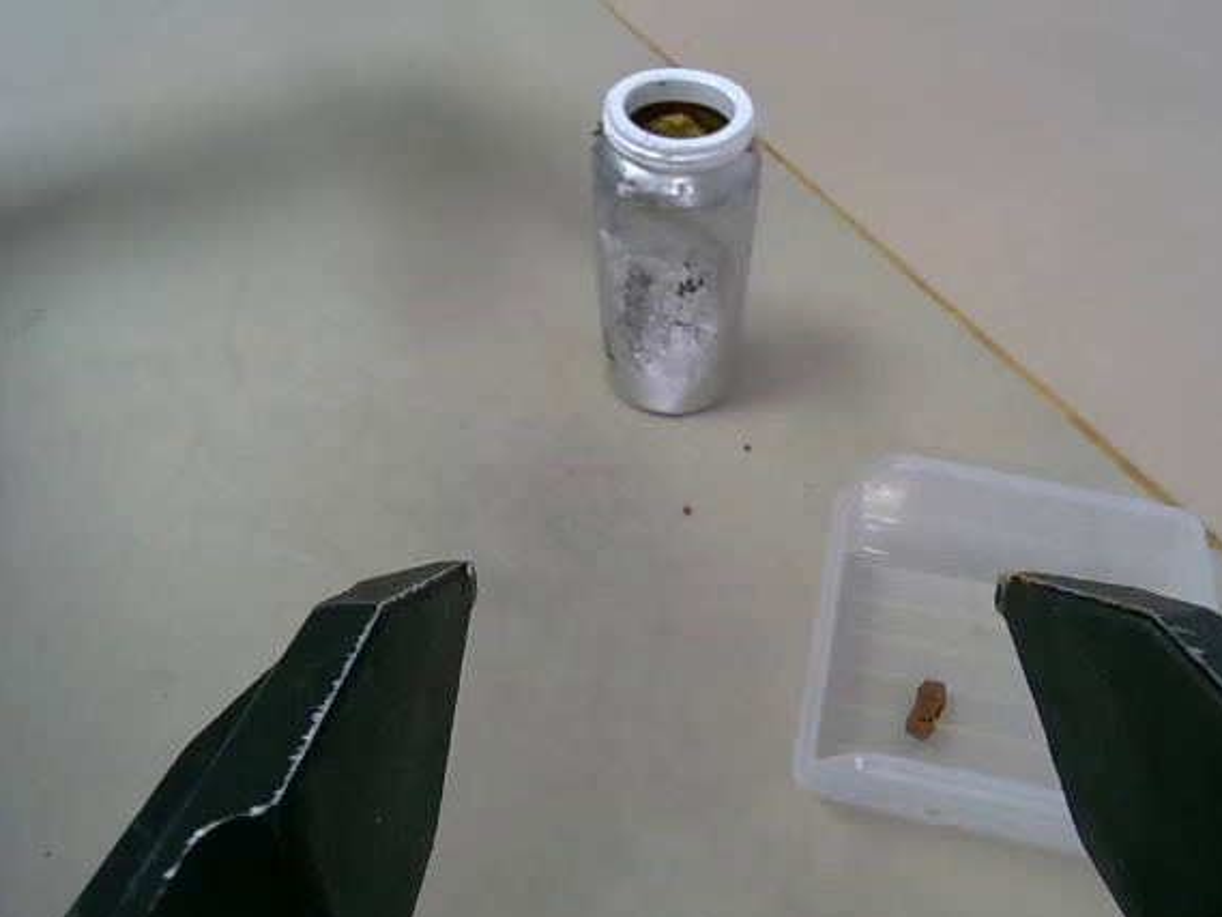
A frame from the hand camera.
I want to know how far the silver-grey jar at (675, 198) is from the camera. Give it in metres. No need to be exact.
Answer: Roughly 0.25 m.
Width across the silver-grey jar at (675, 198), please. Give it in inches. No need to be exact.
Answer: 2 in or so.
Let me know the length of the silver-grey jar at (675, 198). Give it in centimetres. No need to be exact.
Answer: Around 11 cm, longest side.
